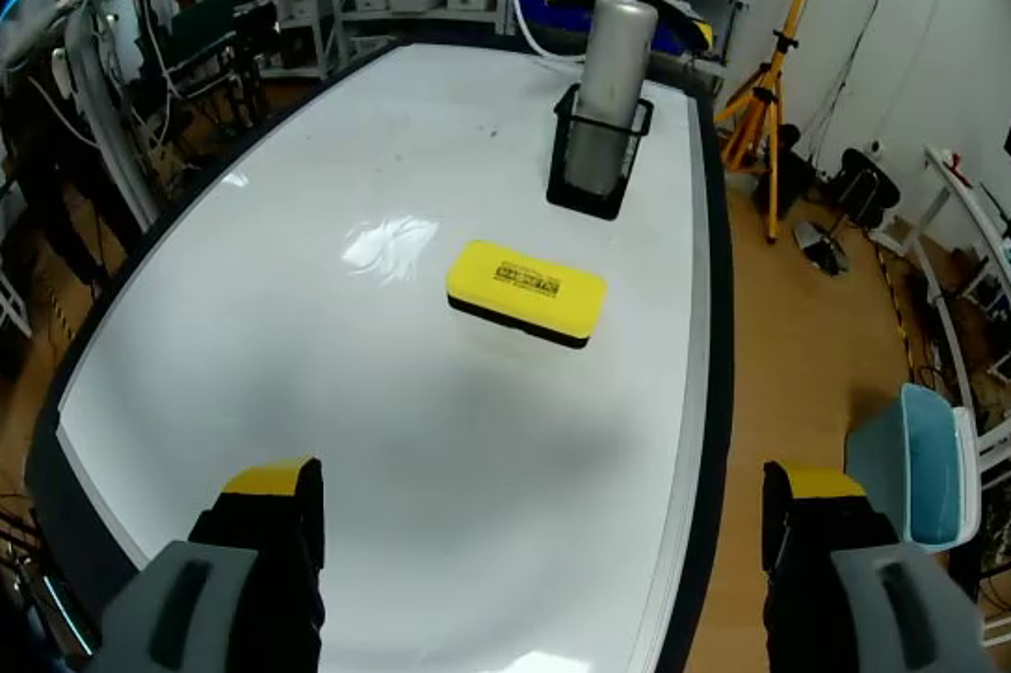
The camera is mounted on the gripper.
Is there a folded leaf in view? No
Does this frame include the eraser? Yes
